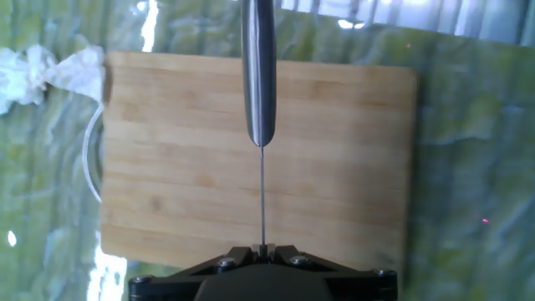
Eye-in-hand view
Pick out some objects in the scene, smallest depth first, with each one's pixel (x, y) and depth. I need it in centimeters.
1. white cord: [99, 109], 44.1 cm
2. white crumpled cloth: [23, 79], 45.5 cm

